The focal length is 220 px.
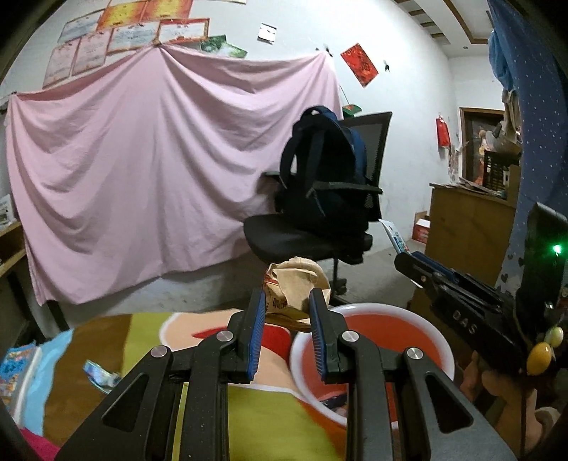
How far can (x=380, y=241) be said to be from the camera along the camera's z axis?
181.6cm

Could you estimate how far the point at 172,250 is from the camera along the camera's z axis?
942mm

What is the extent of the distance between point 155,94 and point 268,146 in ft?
2.117

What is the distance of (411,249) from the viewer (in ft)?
6.162

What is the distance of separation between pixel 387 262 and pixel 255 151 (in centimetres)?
132.3

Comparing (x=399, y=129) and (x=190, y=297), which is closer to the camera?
(x=190, y=297)

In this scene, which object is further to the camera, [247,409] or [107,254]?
[107,254]

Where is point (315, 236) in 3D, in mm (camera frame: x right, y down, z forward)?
(102, -10, 735)

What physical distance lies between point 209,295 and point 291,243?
2.288 ft

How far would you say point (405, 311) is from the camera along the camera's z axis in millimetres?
377

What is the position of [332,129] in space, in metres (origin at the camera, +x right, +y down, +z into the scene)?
(0.151, -0.349, 0.617)

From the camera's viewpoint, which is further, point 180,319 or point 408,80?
point 408,80

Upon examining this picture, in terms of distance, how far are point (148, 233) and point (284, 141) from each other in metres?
0.830

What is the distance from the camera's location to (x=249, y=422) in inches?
6.26

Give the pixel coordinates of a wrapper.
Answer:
[99,373]

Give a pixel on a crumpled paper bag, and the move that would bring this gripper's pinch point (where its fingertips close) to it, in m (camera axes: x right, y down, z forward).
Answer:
(296,283), offset (0.007, -0.008, -0.002)

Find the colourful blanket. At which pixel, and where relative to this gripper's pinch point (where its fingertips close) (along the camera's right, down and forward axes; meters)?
[149,326], offset (-0.218, 0.105, 0.149)

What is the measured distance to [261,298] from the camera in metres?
0.107

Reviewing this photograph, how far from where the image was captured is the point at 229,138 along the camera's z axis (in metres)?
0.947

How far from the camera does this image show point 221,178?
974mm
